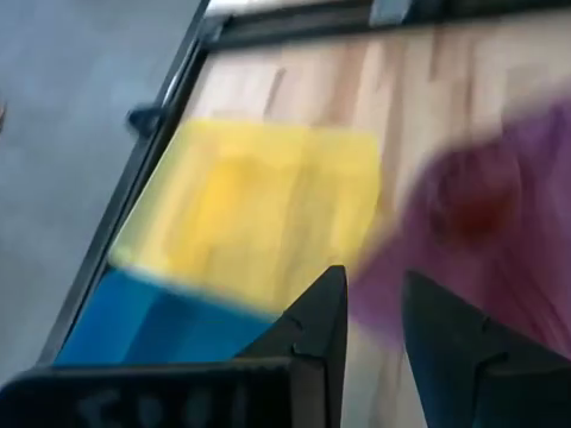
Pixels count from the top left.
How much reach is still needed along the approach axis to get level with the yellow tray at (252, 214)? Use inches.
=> ~13.2 inches
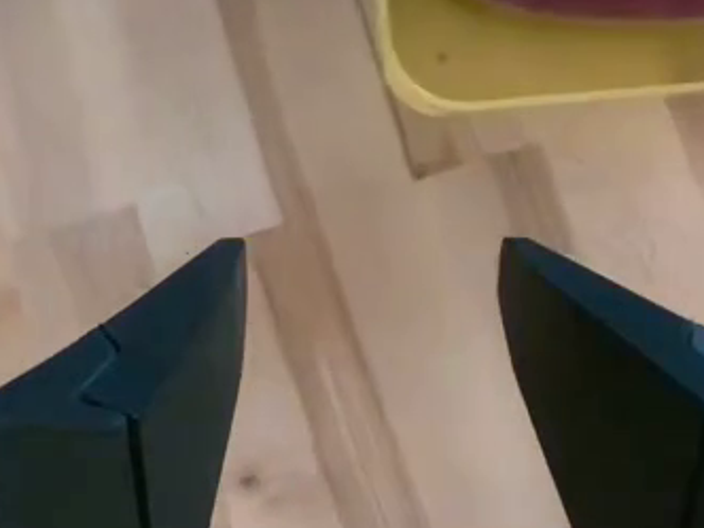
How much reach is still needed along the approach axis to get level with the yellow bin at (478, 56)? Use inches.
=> ~5.0 inches
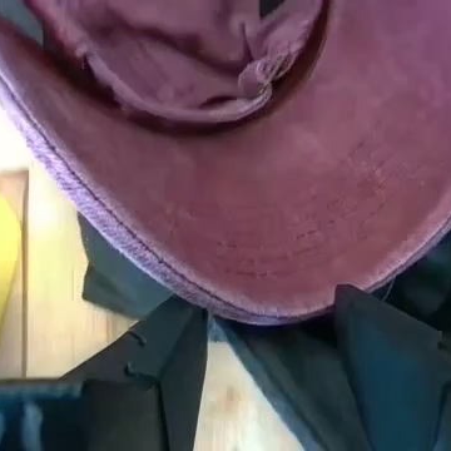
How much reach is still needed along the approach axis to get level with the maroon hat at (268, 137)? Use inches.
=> ~2.1 inches
